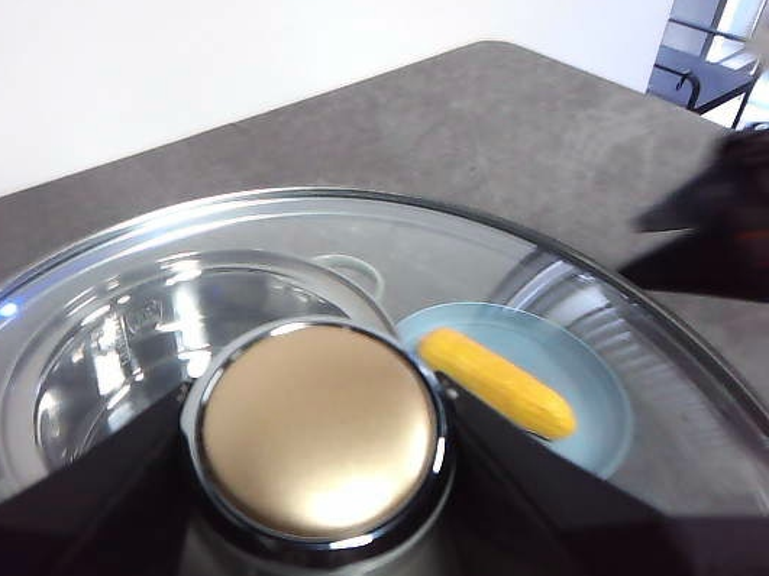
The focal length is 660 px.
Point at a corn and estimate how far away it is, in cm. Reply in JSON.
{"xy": [494, 381], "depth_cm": 52.7}
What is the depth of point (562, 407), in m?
0.51
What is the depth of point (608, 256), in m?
0.69
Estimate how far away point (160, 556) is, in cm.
10.1
